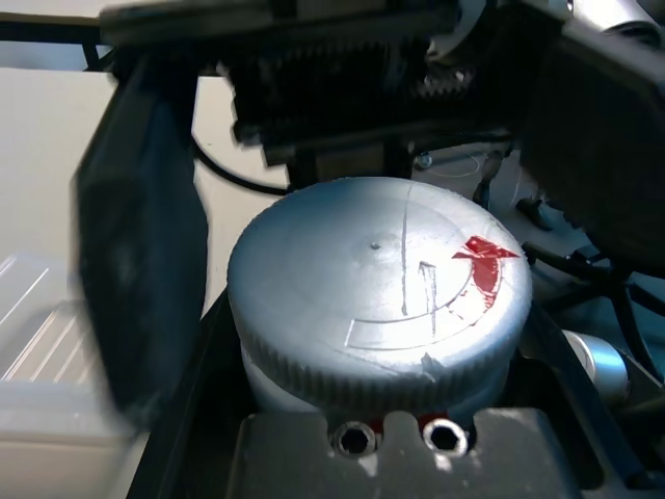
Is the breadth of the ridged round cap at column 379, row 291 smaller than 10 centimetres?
yes
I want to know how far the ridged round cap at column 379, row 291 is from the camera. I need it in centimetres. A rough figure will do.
Around 8 centimetres.
